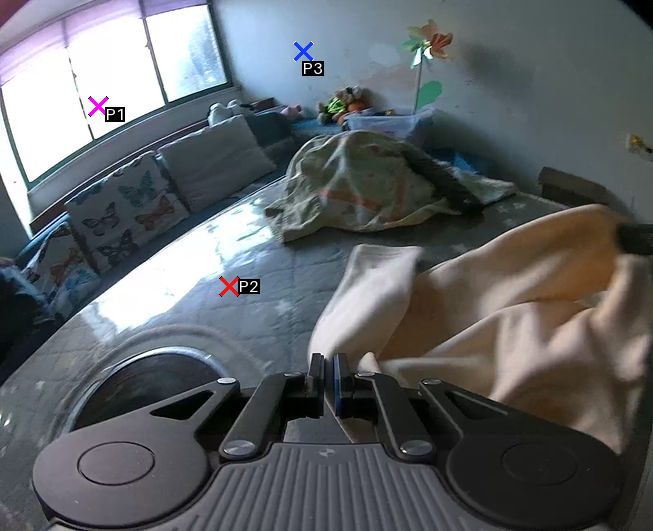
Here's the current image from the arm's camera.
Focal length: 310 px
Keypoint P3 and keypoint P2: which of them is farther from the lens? keypoint P3
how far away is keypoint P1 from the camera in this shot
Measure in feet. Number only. 5.2
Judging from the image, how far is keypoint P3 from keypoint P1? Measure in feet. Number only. 5.6
